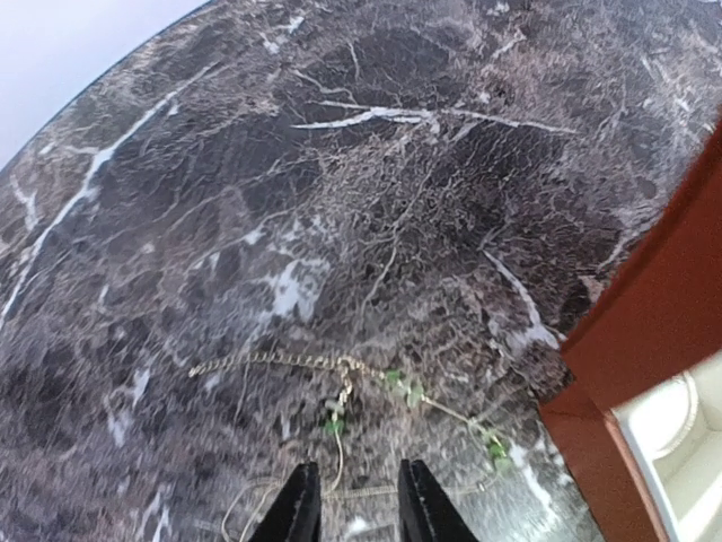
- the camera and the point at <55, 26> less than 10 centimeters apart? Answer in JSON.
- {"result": false}
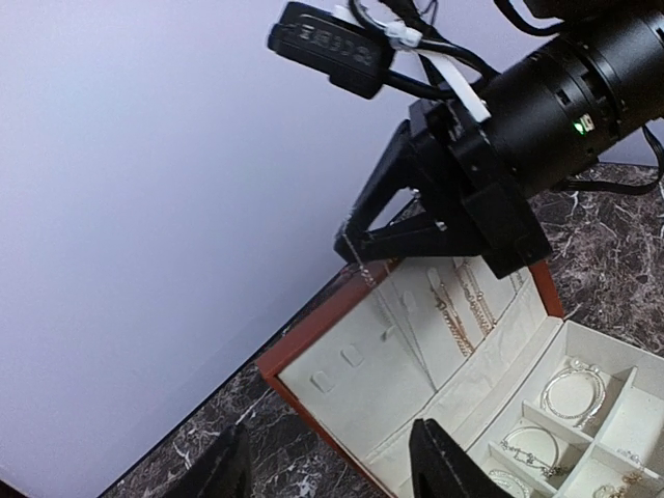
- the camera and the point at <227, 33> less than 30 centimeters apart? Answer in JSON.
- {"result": false}
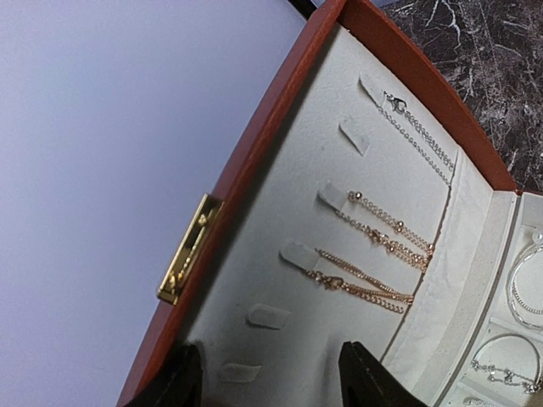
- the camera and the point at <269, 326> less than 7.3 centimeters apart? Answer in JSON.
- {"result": false}
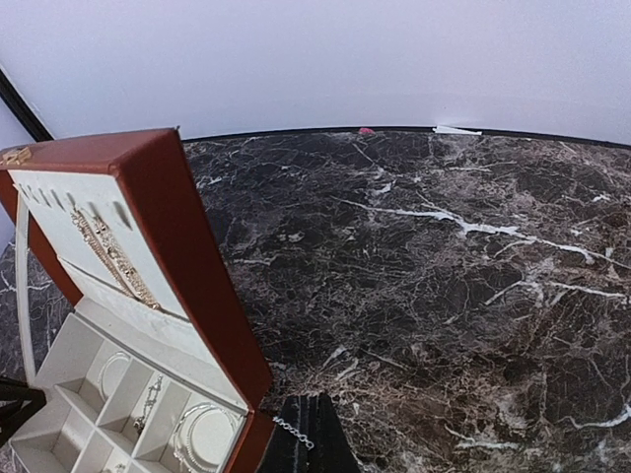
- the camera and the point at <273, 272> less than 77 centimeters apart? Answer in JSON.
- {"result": true}
